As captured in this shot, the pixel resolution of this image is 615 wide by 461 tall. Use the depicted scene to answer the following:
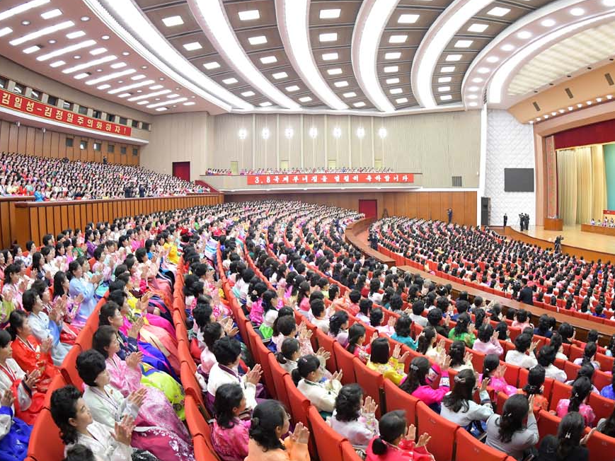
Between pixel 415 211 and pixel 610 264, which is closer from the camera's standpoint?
pixel 610 264

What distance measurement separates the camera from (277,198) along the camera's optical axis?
2223cm

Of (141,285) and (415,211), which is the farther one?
(415,211)

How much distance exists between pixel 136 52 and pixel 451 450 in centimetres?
1272

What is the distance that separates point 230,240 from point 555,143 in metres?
15.2

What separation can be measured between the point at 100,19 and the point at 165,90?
22.9ft

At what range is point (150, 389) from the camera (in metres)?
2.21

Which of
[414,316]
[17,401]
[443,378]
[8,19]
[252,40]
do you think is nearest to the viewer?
[17,401]

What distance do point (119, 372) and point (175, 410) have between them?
0.32 m

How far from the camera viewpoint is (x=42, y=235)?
7.61 m

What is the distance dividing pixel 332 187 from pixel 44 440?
754 inches

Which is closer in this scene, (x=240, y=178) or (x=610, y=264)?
(x=610, y=264)

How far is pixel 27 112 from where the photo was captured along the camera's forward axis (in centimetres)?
1418

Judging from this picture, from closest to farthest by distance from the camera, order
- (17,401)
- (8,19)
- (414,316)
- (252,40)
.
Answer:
(17,401) < (414,316) < (8,19) < (252,40)

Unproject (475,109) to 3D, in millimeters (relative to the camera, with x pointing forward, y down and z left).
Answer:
(19623, -5224, -7267)

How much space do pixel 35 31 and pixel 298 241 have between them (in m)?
7.81

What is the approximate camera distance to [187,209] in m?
14.1

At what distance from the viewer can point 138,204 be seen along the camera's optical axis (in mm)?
11953

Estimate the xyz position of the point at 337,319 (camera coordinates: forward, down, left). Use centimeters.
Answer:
(330, 62, -21)

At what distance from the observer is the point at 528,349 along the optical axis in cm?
340

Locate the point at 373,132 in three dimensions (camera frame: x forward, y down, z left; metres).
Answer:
(22.70, -4.81, -3.26)

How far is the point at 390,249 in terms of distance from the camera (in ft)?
35.5

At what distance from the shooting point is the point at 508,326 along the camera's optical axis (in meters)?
4.77
